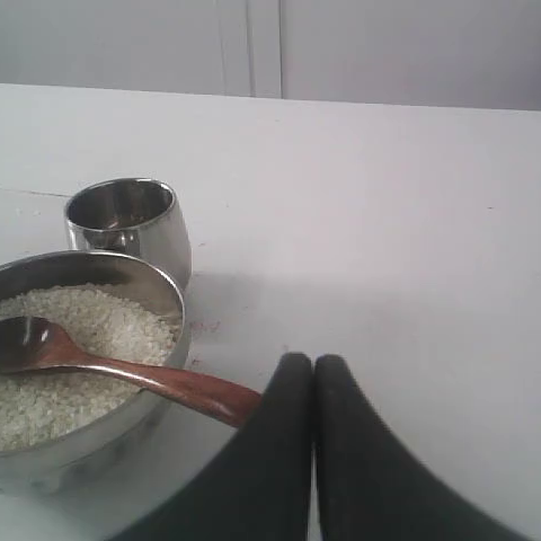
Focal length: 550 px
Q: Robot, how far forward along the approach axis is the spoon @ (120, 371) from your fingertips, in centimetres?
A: About 10.4 centimetres along the axis.
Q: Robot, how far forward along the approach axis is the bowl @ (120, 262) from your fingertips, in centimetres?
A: About 20.3 centimetres along the axis.
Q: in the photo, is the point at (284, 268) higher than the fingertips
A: Yes.
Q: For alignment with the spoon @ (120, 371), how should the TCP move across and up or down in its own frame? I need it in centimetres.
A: The gripper should go 7.9 centimetres left and 6.1 centimetres down.
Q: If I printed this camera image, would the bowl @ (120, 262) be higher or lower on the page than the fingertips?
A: In the camera image, the bowl @ (120, 262) appears higher than the fingertips.
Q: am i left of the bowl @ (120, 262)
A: no
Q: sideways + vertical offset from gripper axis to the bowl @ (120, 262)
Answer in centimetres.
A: To center the bowl @ (120, 262) on the tool axis, the gripper moves 10.8 centimetres left and 5.1 centimetres down.
